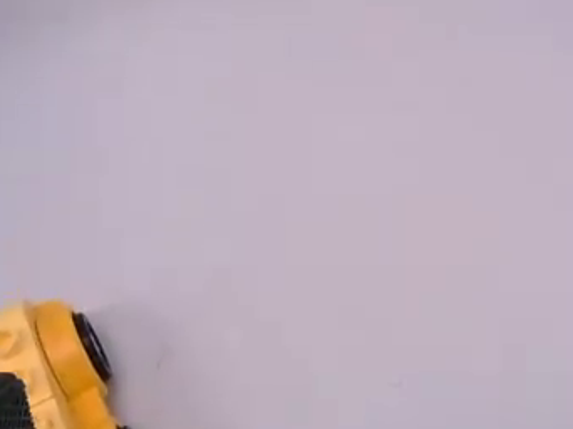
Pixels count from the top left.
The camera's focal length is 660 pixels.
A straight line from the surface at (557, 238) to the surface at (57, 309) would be 20.3 centimeters long.
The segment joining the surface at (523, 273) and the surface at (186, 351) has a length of 14.0 centimeters.
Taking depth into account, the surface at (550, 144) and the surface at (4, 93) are 28.2 centimeters apart.
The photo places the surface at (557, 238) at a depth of 27.9 centimeters.
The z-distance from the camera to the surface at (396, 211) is 29.3 centimeters.
